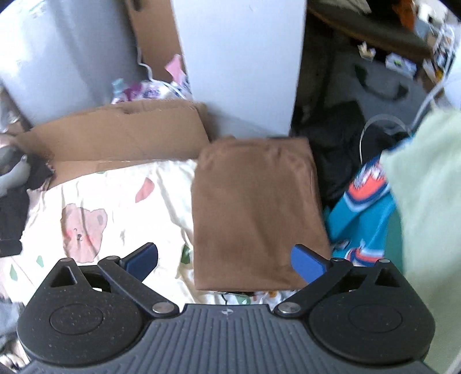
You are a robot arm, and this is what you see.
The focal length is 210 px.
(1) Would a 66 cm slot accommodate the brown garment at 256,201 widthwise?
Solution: Yes
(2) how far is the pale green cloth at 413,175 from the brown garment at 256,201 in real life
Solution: 31.4 cm
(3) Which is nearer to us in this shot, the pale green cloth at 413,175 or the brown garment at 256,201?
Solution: The pale green cloth
